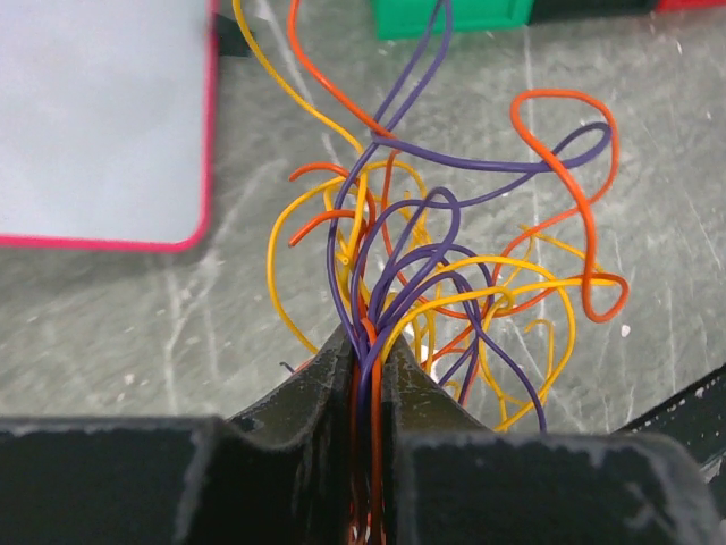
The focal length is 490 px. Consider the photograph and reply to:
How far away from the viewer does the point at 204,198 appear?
1.102ft

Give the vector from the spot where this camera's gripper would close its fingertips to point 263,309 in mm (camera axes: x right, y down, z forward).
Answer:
(-74, 8, 207)

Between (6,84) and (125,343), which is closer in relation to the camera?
(6,84)

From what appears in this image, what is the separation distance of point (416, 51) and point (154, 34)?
187mm

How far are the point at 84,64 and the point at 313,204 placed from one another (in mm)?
160

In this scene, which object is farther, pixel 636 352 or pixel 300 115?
pixel 636 352

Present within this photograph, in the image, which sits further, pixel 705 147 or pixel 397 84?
pixel 705 147

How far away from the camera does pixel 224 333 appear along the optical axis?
1.151 ft

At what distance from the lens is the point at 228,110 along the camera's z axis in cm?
35.8

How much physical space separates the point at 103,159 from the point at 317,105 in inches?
5.99

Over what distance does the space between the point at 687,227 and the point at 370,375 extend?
1.401ft

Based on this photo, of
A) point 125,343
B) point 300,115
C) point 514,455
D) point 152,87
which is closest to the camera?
point 514,455

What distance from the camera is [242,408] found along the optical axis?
13.80 inches

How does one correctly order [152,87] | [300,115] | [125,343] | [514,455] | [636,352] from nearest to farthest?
[514,455]
[152,87]
[125,343]
[300,115]
[636,352]

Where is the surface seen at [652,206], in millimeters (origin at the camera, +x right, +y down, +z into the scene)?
(256, -59, 415)

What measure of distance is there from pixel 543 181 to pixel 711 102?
0.194 metres

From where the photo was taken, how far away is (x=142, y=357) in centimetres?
34.1

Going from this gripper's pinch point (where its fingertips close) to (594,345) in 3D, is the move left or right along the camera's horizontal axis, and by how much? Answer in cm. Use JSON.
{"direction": "right", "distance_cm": 19.2}

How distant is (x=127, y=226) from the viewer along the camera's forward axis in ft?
0.983

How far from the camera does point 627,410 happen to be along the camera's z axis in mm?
402

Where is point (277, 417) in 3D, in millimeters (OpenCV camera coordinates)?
(-14, 23, 80)

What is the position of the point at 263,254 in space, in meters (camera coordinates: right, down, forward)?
(-0.071, -0.013, 0.358)

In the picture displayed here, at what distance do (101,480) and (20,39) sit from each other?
0.984 feet

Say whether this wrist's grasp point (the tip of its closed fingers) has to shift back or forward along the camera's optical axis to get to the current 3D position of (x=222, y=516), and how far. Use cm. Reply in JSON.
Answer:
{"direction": "back", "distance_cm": 11.2}

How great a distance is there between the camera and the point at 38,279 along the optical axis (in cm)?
33.3

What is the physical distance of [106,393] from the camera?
0.336 metres

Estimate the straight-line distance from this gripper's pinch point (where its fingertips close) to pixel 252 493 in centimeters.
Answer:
10.6
